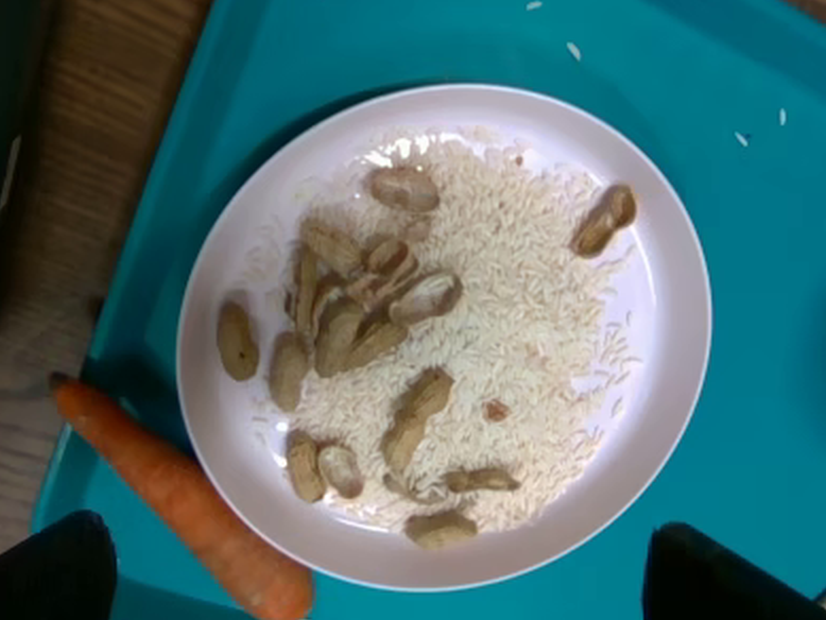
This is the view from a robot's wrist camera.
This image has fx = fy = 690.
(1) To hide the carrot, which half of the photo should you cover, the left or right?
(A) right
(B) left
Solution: B
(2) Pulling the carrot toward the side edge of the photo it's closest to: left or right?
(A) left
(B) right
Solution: A
